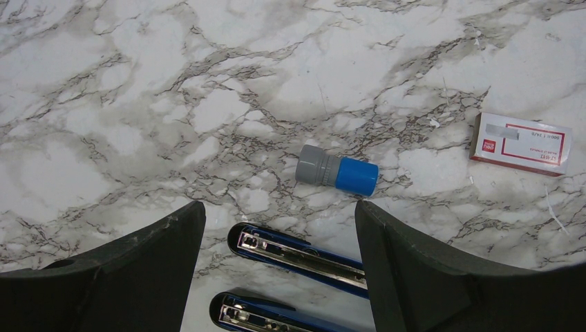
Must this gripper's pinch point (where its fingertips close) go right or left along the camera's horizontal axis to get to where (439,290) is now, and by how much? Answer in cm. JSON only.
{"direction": "right", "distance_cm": 3.9}

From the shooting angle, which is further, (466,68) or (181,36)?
(181,36)

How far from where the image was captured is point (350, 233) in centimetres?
25.7

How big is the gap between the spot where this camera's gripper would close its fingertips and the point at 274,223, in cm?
12.2

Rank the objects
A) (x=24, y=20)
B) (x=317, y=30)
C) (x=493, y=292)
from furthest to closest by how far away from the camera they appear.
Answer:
(x=24, y=20) > (x=317, y=30) > (x=493, y=292)

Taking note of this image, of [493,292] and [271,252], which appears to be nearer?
[493,292]

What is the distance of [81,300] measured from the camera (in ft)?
0.201

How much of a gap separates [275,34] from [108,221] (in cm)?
24.7

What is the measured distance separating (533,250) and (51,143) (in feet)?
1.522

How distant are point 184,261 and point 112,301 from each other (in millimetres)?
48

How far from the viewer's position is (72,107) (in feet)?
1.043

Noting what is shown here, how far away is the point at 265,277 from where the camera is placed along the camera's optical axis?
0.855ft

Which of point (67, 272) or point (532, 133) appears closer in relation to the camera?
point (67, 272)

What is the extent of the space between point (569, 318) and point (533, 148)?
10.00 inches

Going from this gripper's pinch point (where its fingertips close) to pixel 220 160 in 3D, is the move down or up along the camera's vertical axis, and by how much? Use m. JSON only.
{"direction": "up", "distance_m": 0.027}

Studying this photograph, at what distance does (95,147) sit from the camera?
306mm

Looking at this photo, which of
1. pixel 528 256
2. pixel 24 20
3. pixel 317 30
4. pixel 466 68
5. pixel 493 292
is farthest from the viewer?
pixel 24 20

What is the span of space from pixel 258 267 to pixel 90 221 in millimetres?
176

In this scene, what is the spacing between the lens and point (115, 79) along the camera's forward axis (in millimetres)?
316

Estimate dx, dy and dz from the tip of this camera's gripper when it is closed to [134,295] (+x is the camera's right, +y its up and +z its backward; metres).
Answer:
(-0.037, -0.016, 0.067)

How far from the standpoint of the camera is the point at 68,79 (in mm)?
325

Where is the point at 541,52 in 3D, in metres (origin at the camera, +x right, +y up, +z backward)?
(0.216, 0.102, -0.260)

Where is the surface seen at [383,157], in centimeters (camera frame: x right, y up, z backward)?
(7.8, 1.1, -26.4)

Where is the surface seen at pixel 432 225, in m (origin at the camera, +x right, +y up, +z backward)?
(0.114, -0.047, -0.249)

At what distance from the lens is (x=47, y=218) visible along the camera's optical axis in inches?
11.79

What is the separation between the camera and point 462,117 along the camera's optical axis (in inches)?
10.24

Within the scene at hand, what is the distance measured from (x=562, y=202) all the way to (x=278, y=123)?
0.246 metres
